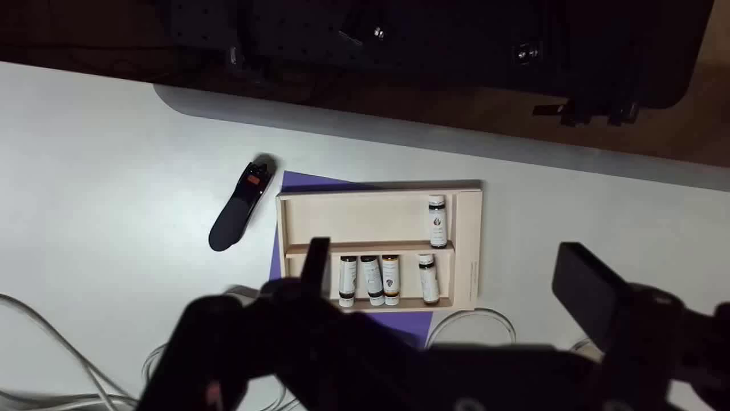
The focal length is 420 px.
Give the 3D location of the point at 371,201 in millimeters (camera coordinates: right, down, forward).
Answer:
(7, -9, 603)

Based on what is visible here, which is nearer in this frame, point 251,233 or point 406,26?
point 406,26

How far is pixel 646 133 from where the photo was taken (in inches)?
57.44

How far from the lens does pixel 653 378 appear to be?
0.078 metres

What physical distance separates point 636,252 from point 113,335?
32.21 inches

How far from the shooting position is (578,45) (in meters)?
0.561

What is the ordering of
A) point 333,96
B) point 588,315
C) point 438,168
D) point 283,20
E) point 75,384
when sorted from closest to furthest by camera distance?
point 588,315 < point 283,20 < point 438,168 < point 75,384 < point 333,96

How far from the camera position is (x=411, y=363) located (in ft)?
0.271

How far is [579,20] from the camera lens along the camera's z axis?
551mm

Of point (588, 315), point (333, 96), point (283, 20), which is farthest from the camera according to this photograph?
point (333, 96)

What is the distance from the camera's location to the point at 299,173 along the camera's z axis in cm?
59.2

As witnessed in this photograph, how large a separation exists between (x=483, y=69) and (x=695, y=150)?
53.83 inches

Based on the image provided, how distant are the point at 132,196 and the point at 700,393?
2.091 ft

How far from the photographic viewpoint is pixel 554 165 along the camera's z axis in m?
0.607

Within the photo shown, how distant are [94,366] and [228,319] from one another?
2.336 feet

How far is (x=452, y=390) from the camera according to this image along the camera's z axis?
7.3cm

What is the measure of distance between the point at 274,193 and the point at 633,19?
539 mm

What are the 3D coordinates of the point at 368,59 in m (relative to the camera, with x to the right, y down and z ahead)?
(0.002, -0.197, 0.554)

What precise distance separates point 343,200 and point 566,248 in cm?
46.0

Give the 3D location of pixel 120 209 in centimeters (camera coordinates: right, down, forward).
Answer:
(-34.9, 0.2, 59.3)

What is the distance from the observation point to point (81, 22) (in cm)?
136.7

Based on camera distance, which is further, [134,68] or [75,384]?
[134,68]

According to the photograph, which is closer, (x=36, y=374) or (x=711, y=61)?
(x=36, y=374)
